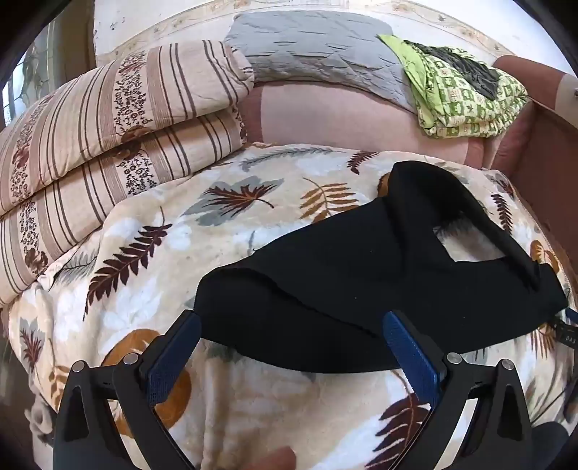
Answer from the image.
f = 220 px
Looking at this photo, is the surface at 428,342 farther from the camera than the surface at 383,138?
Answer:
Nope.
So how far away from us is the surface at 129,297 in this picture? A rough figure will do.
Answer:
~20 cm.
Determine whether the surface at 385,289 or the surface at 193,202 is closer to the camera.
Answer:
The surface at 385,289.
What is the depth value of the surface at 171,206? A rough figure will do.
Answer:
~32 cm.
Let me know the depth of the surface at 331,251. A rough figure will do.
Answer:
~22 cm.
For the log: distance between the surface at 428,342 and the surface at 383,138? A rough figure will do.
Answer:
~58 cm.
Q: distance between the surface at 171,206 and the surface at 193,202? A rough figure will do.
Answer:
~4 cm.
